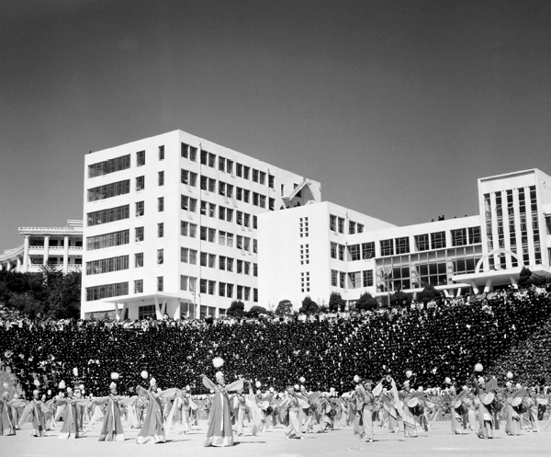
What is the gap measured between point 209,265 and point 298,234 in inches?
316

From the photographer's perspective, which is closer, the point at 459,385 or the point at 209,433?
the point at 209,433

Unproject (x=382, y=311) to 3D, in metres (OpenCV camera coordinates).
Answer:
(5.72, 4.42, 42.91)

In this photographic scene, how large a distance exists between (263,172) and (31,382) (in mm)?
35226

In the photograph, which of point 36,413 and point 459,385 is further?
point 459,385

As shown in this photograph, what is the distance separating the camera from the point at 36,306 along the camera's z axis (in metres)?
77.2

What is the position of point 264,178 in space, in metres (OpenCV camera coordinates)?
(-1.06, -4.58, 74.06)

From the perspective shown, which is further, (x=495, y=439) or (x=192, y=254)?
(x=192, y=254)

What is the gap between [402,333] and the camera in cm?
3988

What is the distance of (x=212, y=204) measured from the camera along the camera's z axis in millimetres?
67188

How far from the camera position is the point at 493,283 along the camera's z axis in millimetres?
56531

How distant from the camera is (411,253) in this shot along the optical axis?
65.7 m

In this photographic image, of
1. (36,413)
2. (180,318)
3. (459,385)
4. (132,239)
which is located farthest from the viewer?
(132,239)

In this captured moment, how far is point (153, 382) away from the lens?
2123 cm

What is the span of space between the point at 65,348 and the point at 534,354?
26.2 metres

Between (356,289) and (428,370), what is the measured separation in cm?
3100

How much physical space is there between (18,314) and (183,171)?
56.2ft

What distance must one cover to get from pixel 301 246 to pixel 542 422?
1587 inches

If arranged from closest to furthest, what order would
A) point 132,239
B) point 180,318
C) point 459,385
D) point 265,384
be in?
1. point 459,385
2. point 265,384
3. point 180,318
4. point 132,239

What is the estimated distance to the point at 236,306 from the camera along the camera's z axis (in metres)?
57.2

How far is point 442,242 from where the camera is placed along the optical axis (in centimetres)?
6550

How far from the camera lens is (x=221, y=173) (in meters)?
68.6

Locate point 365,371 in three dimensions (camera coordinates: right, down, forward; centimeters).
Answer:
(441, 698, 3912)
